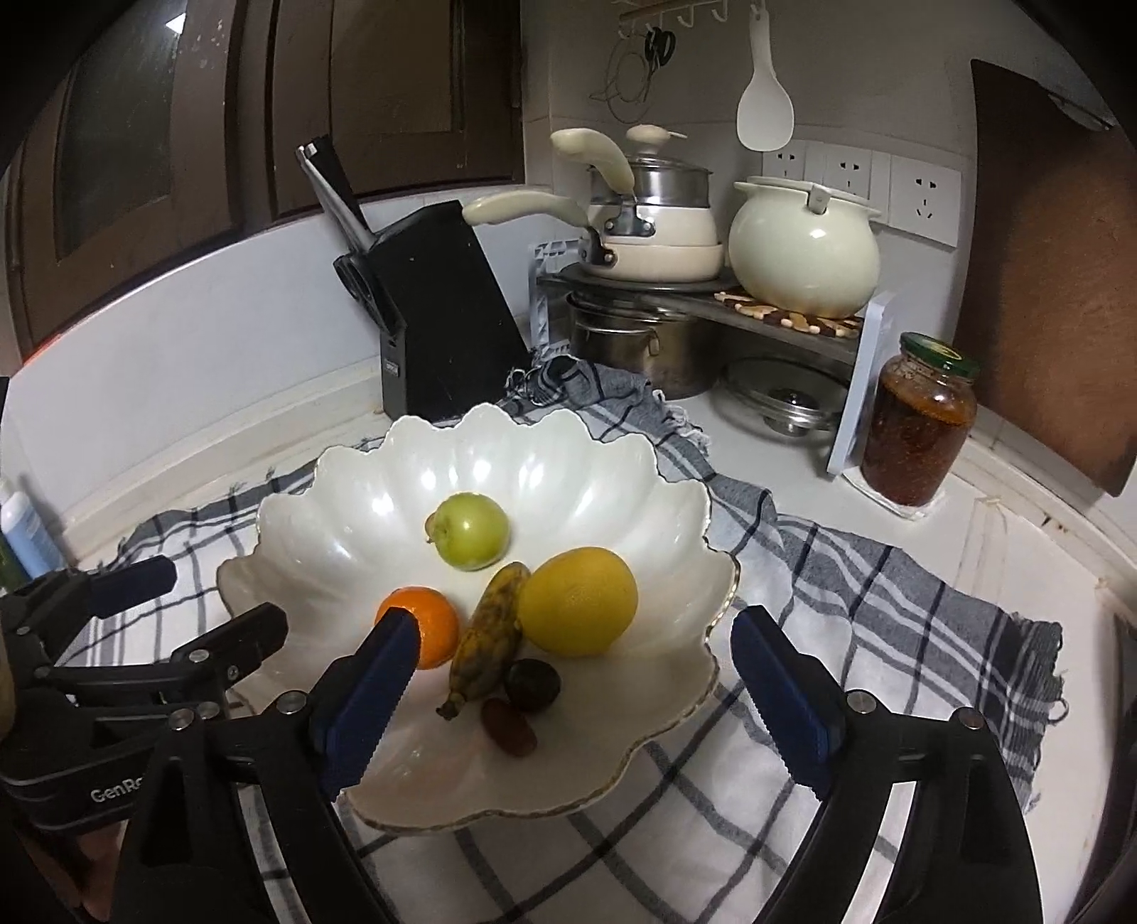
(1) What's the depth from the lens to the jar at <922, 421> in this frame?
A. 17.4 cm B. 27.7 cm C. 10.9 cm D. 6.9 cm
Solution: B
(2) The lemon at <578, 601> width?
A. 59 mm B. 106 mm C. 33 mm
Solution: A
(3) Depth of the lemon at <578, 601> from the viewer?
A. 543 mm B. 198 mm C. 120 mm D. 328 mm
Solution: B
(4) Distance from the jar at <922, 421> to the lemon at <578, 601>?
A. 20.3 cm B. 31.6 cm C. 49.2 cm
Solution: B
